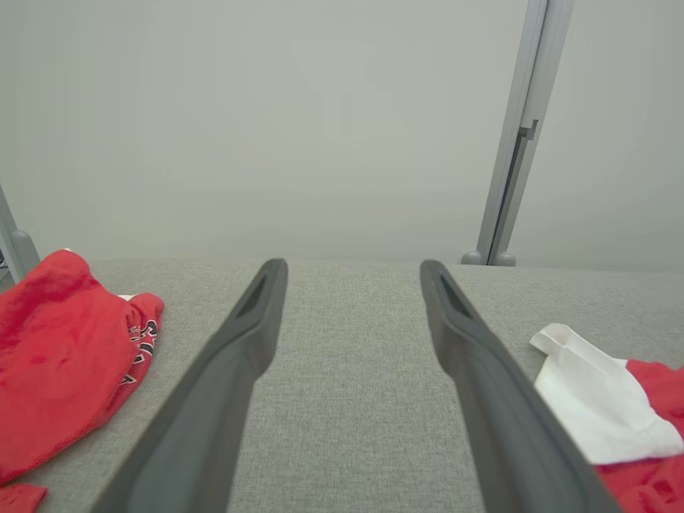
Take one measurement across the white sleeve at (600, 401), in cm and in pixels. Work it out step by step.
Actual size ≈ 10.4 cm
Edge pixels: (546, 326), (641, 458)
Apparent size = √((641 - 546)² + (458 - 326)²) = 163 px
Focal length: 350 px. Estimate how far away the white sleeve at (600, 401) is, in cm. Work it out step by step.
Distance = focal length · actual size / apparent size = 350 · 10.4 / 163 = 22.3 cm
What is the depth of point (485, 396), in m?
0.067
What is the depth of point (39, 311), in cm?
27.1
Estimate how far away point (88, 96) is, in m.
0.593
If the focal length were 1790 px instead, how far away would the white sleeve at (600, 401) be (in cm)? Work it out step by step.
Distance = focal length · actual size / apparent size = 1790 · 10.4 / 163 = 114.2 cm
